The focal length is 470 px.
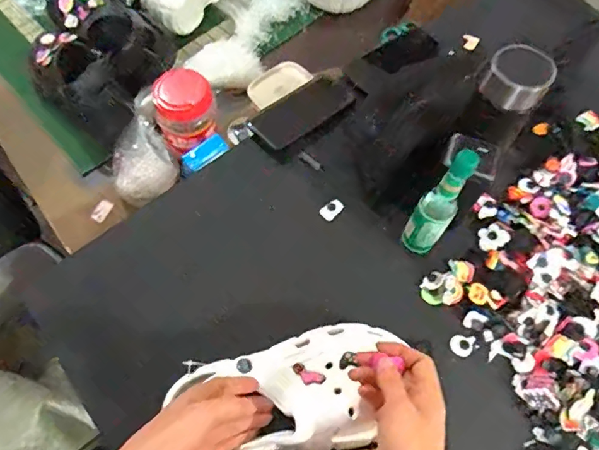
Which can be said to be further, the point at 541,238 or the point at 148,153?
the point at 148,153

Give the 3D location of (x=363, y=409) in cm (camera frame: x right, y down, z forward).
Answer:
(5.6, 16.7, 43.6)

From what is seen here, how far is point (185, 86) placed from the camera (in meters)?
0.692

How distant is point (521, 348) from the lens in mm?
552

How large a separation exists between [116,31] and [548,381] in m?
0.771

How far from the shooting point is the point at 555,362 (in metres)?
0.543

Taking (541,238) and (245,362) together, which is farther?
(541,238)

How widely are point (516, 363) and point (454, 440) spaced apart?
11.0 cm

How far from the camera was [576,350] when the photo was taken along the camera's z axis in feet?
1.784

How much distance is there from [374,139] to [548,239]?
0.253m

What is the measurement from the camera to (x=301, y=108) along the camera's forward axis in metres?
0.695

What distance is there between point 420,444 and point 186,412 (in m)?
0.179

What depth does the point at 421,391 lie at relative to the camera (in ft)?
1.354

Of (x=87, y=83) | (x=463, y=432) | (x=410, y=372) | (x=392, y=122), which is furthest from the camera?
(x=87, y=83)

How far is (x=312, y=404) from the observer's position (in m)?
0.445

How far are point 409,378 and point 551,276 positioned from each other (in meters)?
0.261

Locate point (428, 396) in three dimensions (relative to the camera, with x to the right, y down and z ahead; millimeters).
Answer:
(107, 143, 408)

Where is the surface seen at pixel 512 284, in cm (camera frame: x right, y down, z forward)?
(25.0, 7.0, 58.1)

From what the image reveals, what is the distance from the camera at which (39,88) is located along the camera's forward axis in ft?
2.428

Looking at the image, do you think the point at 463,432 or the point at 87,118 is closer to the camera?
the point at 463,432

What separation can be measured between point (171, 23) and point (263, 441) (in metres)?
0.749

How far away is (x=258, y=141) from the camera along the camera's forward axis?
68.5 centimetres

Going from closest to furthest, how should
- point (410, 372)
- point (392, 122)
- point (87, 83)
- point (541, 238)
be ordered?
point (410, 372) → point (541, 238) → point (392, 122) → point (87, 83)
